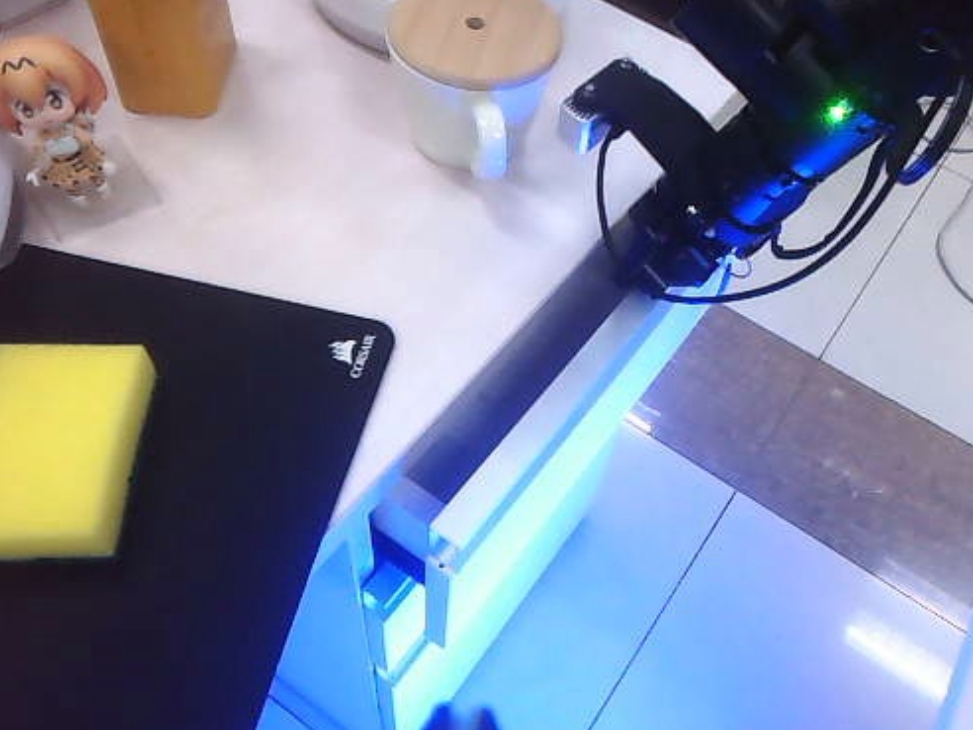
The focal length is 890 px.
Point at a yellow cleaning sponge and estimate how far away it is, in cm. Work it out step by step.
Location: (40, 473)
Opposite edges: (17, 559), (65, 345)
Span in pixels = sqrt((65 - 17)^2 + (559 - 345)^2) = 219 px
Real span ≈ 10.2 cm
Distance = focal length * real span / span in pixels = 890 * 10.2 / 219 = 41.5 cm
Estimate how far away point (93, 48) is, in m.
0.61
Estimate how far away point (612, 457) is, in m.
1.32
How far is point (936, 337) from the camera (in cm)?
153.9
